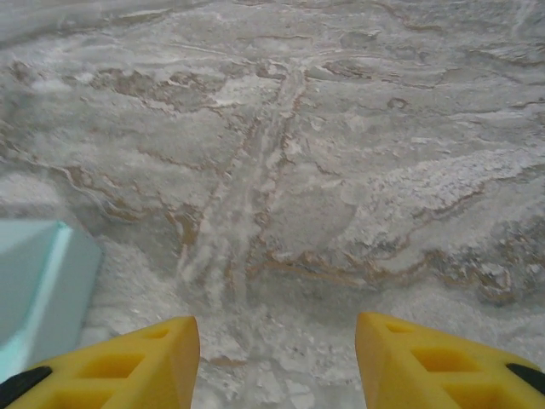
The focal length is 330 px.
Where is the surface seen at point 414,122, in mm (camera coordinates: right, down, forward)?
(103, -60, 241)

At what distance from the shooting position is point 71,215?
230 mm

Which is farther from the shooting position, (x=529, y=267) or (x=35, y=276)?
(x=529, y=267)

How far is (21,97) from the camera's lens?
0.947ft

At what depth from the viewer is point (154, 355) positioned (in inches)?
2.71

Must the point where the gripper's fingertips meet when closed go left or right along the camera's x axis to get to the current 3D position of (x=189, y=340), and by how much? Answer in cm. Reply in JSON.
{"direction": "left", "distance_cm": 2.3}

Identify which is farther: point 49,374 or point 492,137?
point 492,137

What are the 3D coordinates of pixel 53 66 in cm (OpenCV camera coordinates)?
(-20.4, -12.8, 30.5)

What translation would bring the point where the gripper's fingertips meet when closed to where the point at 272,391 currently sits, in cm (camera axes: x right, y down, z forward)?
(-0.2, 6.1, 7.8)

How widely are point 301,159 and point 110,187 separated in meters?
0.138

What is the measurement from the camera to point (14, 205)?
238mm

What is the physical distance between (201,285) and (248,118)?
130mm

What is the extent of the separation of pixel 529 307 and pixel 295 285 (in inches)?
5.01

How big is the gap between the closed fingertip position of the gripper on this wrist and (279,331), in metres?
0.097

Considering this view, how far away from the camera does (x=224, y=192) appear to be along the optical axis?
8.97 inches

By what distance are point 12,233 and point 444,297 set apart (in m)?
0.231

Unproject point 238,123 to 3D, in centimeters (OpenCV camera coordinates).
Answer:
(-2.7, -6.2, 25.4)

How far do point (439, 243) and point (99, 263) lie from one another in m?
0.213

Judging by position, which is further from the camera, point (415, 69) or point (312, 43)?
point (312, 43)

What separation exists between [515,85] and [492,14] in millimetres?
85

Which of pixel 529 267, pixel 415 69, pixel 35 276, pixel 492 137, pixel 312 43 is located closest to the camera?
pixel 35 276

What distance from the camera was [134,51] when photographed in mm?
304

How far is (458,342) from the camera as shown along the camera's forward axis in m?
0.072

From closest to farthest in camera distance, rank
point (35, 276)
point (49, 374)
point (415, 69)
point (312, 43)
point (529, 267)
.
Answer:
point (49, 374), point (35, 276), point (529, 267), point (415, 69), point (312, 43)

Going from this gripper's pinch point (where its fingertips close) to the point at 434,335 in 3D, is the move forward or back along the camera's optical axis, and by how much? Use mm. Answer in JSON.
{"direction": "back", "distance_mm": 18}

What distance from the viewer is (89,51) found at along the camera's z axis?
309 mm

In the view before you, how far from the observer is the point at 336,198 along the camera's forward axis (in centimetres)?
21.8
